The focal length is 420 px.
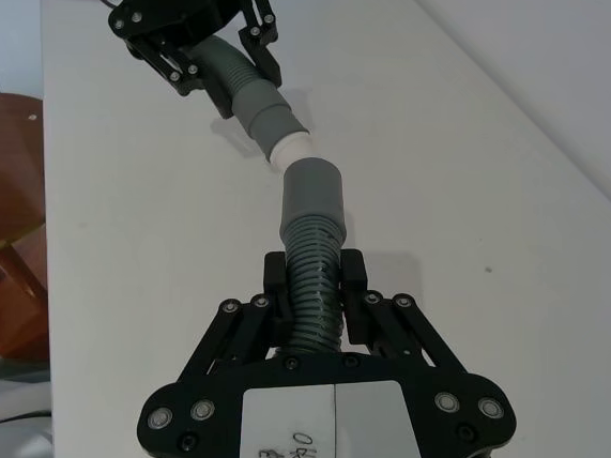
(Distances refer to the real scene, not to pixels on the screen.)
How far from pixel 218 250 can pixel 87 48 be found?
0.32m

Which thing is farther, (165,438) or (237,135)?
(237,135)

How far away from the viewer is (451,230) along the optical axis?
14.66 inches

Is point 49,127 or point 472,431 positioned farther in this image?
point 49,127

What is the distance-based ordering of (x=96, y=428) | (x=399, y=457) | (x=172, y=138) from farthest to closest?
1. (x=172, y=138)
2. (x=96, y=428)
3. (x=399, y=457)

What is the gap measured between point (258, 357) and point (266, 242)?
19.5 cm

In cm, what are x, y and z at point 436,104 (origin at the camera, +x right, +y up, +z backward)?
(14.0, 13.4, -45.0)

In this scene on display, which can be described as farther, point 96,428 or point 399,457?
point 96,428

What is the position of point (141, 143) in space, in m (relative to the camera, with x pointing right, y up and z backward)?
(-0.154, 0.080, -0.389)

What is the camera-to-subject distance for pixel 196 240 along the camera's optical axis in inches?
13.21

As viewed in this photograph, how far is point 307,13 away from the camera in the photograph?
534mm

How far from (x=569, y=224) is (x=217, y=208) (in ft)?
1.02

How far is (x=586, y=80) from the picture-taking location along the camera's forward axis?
1.271 feet

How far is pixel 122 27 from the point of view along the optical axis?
8.39 inches

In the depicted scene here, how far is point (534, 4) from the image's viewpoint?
1.335 ft

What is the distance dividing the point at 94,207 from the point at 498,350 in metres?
0.34

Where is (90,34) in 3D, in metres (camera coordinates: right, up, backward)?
(-0.251, 0.227, -0.478)

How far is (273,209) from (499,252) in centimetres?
19.8

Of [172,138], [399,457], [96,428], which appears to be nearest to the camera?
[399,457]

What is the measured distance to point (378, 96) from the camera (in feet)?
1.49

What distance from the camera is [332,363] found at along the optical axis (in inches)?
4.77

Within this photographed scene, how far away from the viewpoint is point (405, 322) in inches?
5.81

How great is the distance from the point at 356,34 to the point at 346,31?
14mm
